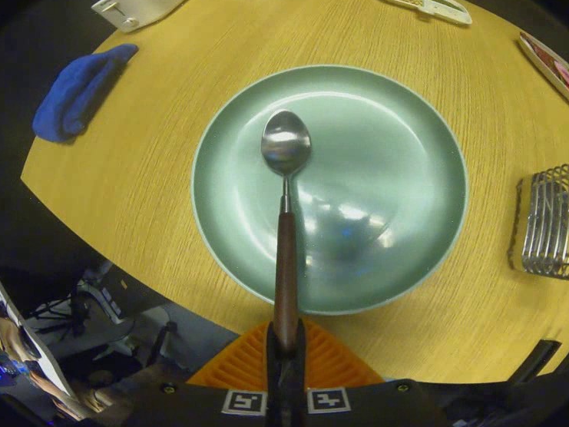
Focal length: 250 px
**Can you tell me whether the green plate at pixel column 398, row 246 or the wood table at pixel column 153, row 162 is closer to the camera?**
the green plate

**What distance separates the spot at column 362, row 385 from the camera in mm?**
69 mm

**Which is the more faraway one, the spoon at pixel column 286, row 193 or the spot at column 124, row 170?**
the spot at column 124, row 170

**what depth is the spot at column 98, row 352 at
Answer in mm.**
778 mm

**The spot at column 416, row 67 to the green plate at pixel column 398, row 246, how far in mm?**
221 mm

